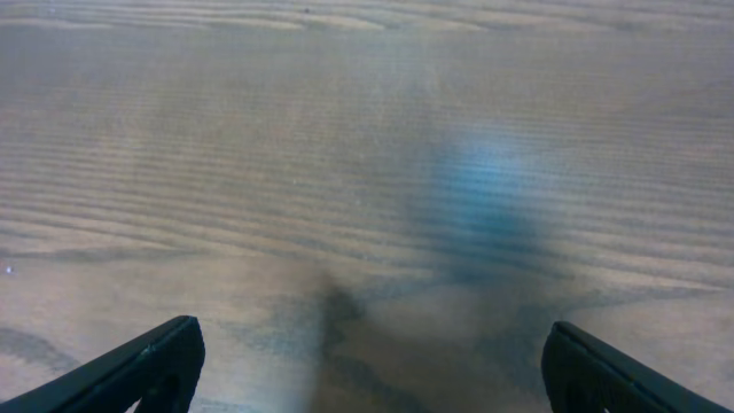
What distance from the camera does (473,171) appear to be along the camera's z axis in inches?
8.23

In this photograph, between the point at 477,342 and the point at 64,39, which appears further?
the point at 64,39

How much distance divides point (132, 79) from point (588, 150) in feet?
1.008

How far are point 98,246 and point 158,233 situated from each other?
0.034 meters

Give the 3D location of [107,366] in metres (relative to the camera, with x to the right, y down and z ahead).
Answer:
(-0.047, 0.029, 0.066)

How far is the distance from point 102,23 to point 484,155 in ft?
1.054

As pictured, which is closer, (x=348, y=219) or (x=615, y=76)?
(x=348, y=219)

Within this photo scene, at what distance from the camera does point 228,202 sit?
212 millimetres

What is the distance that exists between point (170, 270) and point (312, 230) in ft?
0.254

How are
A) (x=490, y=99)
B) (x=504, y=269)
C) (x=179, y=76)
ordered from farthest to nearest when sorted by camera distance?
(x=179, y=76) > (x=490, y=99) > (x=504, y=269)

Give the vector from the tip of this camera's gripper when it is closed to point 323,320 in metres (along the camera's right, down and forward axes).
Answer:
(-0.021, 0.020, 0.082)

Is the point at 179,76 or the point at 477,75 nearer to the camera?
the point at 477,75

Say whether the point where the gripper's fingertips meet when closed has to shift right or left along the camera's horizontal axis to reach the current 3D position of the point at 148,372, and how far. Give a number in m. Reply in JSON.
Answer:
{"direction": "left", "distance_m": 0.044}

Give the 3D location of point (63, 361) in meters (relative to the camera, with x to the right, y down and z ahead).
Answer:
(-0.147, 0.074, 0.176)

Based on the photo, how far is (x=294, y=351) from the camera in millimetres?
171

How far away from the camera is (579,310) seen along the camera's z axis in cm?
17.0

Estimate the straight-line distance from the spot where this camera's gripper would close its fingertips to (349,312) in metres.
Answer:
0.085

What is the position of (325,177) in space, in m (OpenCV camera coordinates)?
(-0.026, -0.017, 0.215)

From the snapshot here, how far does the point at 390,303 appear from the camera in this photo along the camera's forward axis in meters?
0.178

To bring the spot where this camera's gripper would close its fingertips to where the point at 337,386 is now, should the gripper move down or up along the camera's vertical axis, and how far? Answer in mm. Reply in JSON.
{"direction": "down", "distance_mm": 45}

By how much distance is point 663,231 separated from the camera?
0.185 metres

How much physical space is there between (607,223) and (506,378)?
0.095 meters

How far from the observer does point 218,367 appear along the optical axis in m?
0.170

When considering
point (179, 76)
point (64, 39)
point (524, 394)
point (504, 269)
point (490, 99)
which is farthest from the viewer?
point (64, 39)

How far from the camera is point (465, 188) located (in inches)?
8.04

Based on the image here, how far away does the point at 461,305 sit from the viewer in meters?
0.175

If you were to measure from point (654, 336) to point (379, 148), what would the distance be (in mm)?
162
